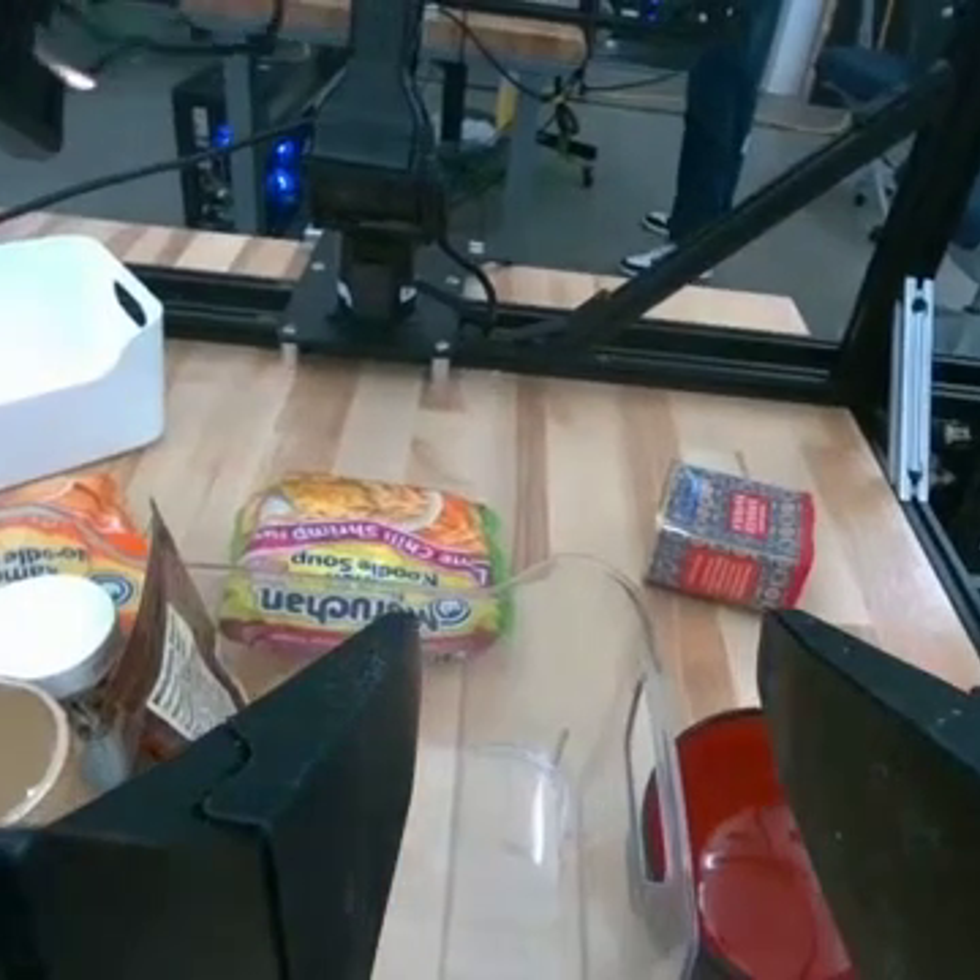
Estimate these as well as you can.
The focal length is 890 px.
Direction to move the gripper sideways, toward the white-lidded jar at 42,627: left.
In image coordinates, the red bowl at 769,935 lies on the following side of the gripper: right.
In image terms, the vertical direction the white-lidded jar at 42,627 must move to reach the red bowl at 769,935 is down.
